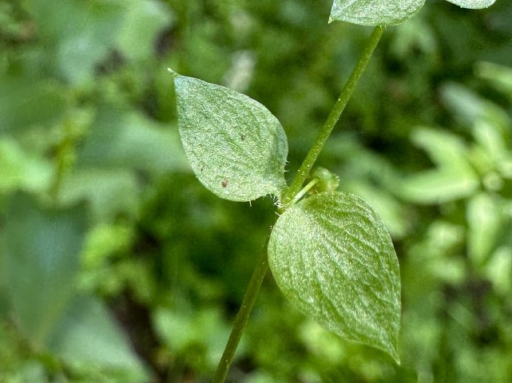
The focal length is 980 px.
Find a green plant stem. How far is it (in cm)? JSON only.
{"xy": [289, 193], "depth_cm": 12.7}
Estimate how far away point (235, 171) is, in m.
0.12
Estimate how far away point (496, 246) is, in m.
0.36
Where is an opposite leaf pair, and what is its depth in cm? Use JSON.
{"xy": [307, 230], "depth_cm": 12.4}
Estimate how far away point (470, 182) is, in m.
0.37
